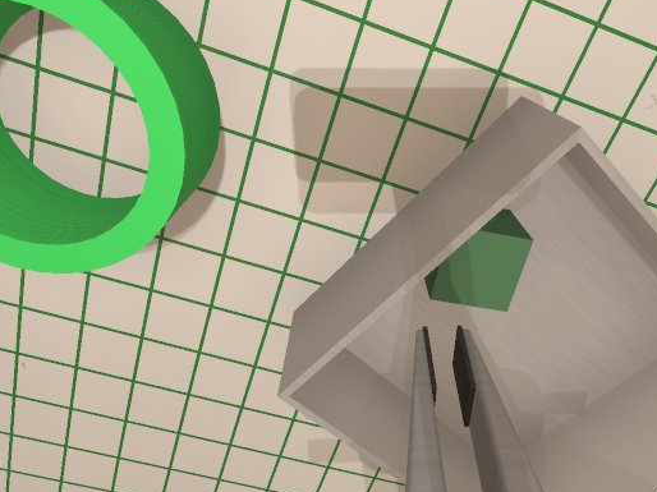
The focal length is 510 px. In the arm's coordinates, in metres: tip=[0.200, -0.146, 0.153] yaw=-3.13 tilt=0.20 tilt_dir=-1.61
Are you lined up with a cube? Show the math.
Cube: pixel (483, 266)
Going straight down, the gripper lands at: (412, 237)
Gap right in the image ~ 0.024 m
Gap up in the image ~ 0.002 m
Image right, in the arm's axes = (cos(yaw), sin(yaw)) = (cos(-3.13), sin(-3.13)) = (-1.000, -0.012)
Image up, in the arm's axes = (-sin(yaw), cos(yaw)) = (0.012, -1.000)
Move = gap right * image right + gap up * image up = 0.024 * (-1.000, -0.012) + 0.002 * (0.012, -1.000) = (-0.024, -0.002) m
Target = tip + move = (0.200, -0.146) + (-0.024, -0.002) = (0.176, -0.148) m
Distance to move = sqrt((-0.024)**2 + (-0.002)**2) = 0.024 m
Lined up (within 0.02 m)? 0.024 >= 0.02, so no
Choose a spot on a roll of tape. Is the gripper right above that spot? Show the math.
Roll of tape: pixel (14, 188)
Going straight down, the gripper lands at: (412, 237)
Gap right in the image ~ -0.154 m
Gap up in the image ~ 0.033 m
Image right, in the arm's axes = (cos(yaw), sin(yaw)) = (cos(-3.13), sin(-3.13)) = (-1.000, -0.012)
Image up, in the arm's axes = (-sin(yaw), cos(yaw)) = (0.012, -1.000)
Move = gap right * image right + gap up * image up = -0.154 * (-1.000, -0.012) + 0.033 * (0.012, -1.000) = (0.154, -0.031) m
Target = tip + move = (0.200, -0.146) + (0.154, -0.031) = (0.354, -0.177) m
Distance to move = sqrt(0.154**2 + (-0.031)**2) = 0.157 m
Lined up (within 0.02 m)? 0.157 >= 0.02, so no
